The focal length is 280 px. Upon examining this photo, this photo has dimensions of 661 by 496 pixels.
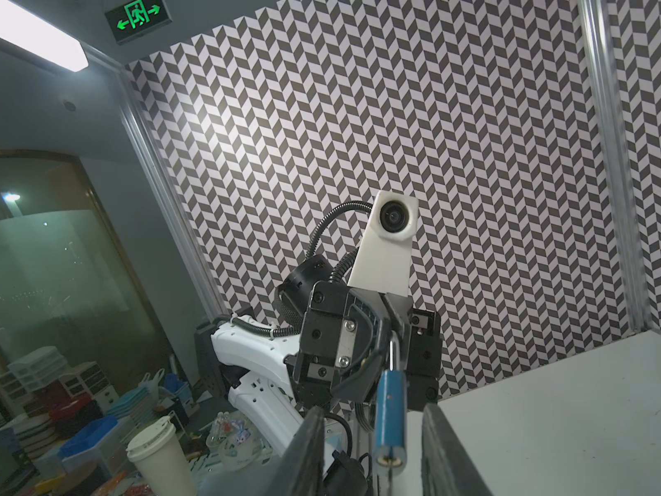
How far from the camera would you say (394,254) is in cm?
19.1

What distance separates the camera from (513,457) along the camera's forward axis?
1.370 ft

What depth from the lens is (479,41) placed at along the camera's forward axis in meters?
0.575

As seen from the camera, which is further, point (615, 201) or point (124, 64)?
point (124, 64)

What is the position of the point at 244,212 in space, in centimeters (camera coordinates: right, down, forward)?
(-19.3, -7.5, 69.3)

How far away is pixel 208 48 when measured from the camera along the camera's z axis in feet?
2.150

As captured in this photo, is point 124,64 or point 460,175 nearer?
point 460,175

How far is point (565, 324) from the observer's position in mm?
623

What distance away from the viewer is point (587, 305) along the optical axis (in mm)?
608

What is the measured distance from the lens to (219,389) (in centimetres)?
45.5

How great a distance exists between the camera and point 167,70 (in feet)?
2.206

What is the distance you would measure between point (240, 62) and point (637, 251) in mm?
990

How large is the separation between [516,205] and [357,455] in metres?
0.713

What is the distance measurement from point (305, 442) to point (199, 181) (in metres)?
0.713

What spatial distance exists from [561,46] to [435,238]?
1.510 ft

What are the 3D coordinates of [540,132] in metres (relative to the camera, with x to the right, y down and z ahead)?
(0.479, -0.247, 0.578)

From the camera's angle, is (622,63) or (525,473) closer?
(525,473)

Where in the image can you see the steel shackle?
[391, 356]
